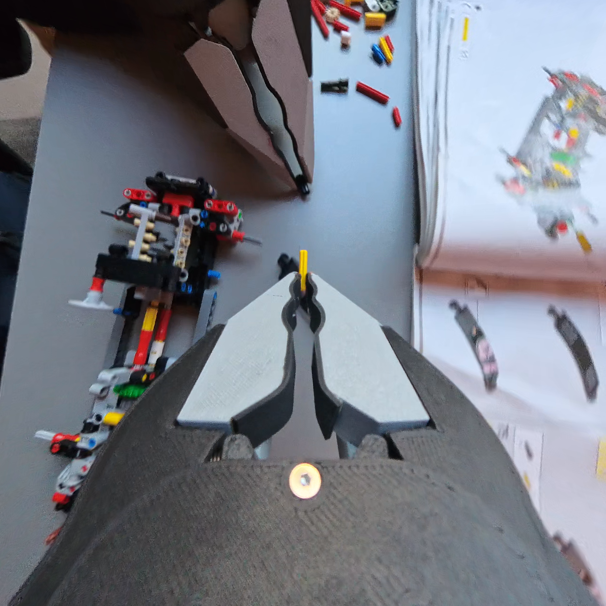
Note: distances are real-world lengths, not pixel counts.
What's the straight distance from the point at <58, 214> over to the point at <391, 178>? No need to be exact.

The point at <391, 178> lies at a distance from the point at <58, 214> of about 29 cm.

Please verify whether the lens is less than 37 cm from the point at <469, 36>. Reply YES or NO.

YES

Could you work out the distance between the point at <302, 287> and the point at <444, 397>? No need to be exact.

The real-world distance between the point at <302, 287> and the point at <444, 397> is approximately 8 cm.

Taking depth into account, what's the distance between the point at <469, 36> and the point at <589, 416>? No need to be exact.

Straight-line distance, the point at <469, 36> to the point at <589, 416>: 30 cm.

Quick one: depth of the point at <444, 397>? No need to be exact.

Relative to the camera, the point at <444, 397> sits at a depth of 7 cm.

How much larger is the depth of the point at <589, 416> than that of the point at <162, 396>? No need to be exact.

Depth-wise, the point at <589, 416> exceeds the point at <162, 396> by 10 cm.

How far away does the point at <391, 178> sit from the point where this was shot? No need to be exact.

The camera depth at the point at <391, 178> is 21 cm.

